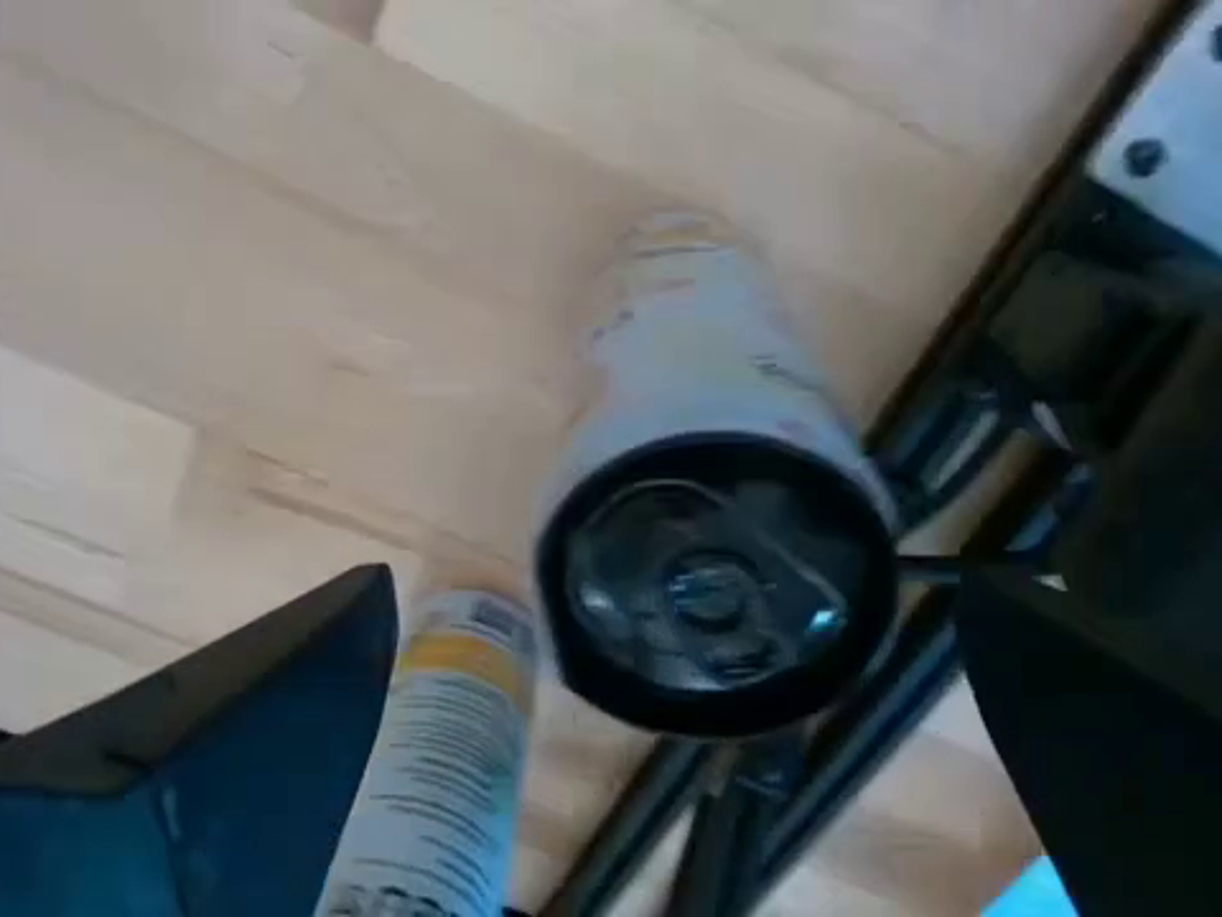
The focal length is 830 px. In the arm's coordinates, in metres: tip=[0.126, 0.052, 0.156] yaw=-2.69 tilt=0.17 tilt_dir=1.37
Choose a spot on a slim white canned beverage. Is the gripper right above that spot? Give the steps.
Slim white canned beverage: pixel (706, 520)
Where the gripper would land: (691, 570)
Error right in the image ≈ 0.002 m
Error up in the image ≈ 0.007 m
Image right, in the arm's axes = (cos(yaw), sin(yaw)) = (cos(-2.69), sin(-2.69)) = (-0.900, -0.436)
Image up, in the arm's axes = (-sin(yaw), cos(yaw)) = (0.436, -0.900)
Move = error right * image right + error up * image up = 0.002 * (-0.900, -0.436) + 0.007 * (0.436, -0.900) = (0.001, -0.007) m
Goal = tip + move = (0.126, 0.052) + (0.001, -0.007) = (0.127, 0.045) m
Distance to move = sqrt(0.001^2 + (-0.007)^2) = 0.007 m
Lined up (within 0.02 m)? 0.007 < 0.02, so yes
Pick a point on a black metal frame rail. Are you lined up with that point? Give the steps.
Black metal frame rail: pixel (871, 722)
Where the gripper would land: (691, 570)
Error right in the image ≈ 0.072 m
Error up in the image ≈ -0.159 m
Image right, in the arm's axes = (cos(yaw), sin(yaw)) = (cos(-2.69), sin(-2.69)) = (-0.900, -0.436)
Image up, in the arm's axes = (-sin(yaw), cos(yaw)) = (0.436, -0.900)
Move = error right * image right + error up * image up = 0.072 * (-0.900, -0.436) + (-0.159) * (0.436, -0.900) = (-0.134, 0.112) m
Goal = tip + move = (0.126, 0.052) + (-0.134, 0.112) = (-0.008, 0.164) m
Distance to move = sqrt((-0.134)^2 + 0.112^2) = 0.175 m
Lined up (within 0.02 m)? 0.175 >= 0.02, so no
